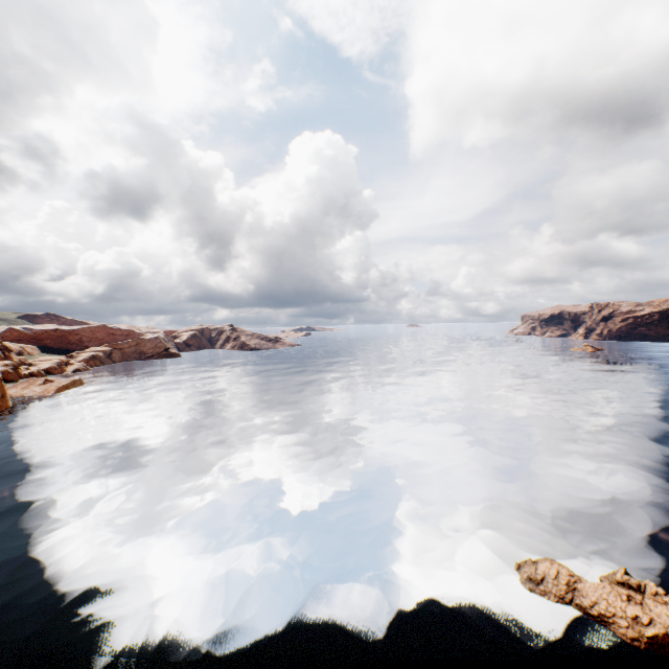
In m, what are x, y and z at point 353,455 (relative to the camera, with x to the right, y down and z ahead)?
(1.68, 10.48, 29.03)

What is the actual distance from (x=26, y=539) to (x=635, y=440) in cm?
4636

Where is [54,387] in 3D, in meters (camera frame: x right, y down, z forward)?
(-50.08, 9.45, 59.91)

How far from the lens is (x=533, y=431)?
33.8 metres

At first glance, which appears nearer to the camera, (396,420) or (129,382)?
(396,420)

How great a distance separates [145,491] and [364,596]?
57.4 feet

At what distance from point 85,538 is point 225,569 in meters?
9.02

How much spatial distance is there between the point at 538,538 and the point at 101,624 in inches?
811

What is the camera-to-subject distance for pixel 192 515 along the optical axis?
2072cm

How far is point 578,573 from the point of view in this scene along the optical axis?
15.3 meters

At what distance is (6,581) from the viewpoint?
51.5 ft

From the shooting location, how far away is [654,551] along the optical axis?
16.6 m

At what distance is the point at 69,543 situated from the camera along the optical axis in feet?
60.3

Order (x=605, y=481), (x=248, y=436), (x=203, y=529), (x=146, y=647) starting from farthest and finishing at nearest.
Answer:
1. (x=248, y=436)
2. (x=605, y=481)
3. (x=203, y=529)
4. (x=146, y=647)

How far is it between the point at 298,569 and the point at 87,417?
4067cm

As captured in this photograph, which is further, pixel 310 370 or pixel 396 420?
pixel 310 370

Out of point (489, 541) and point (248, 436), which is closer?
point (489, 541)

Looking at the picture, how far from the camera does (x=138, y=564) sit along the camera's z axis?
54.4 feet

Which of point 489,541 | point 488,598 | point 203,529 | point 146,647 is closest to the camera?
point 146,647

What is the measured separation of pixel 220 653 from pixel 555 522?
715 inches

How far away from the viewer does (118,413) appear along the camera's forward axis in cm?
4481

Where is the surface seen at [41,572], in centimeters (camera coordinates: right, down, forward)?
(-1424, 1155, 1625)

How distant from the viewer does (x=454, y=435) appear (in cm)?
3322
